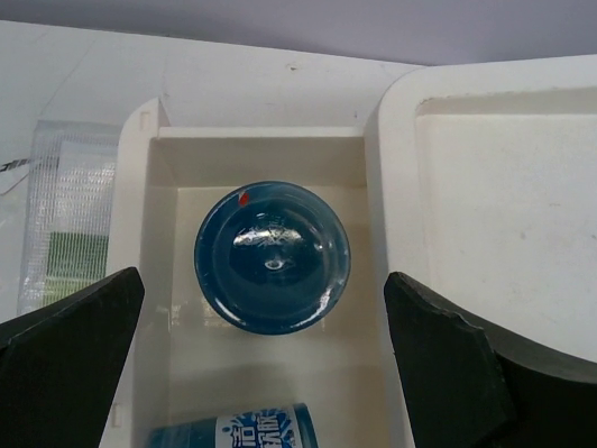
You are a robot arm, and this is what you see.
- Can you measure the upright blue jar at 272,254 to the spot at pixel 470,246 (m)? Number only.
= 0.081
- For the log: distance between the spot at pixel 212,136 and the spot at pixel 474,261 (m)? Number only.
= 0.122
- Is the upright blue jar at 272,254 at less than 0.1 m from the camera? Answer yes or no.
= no
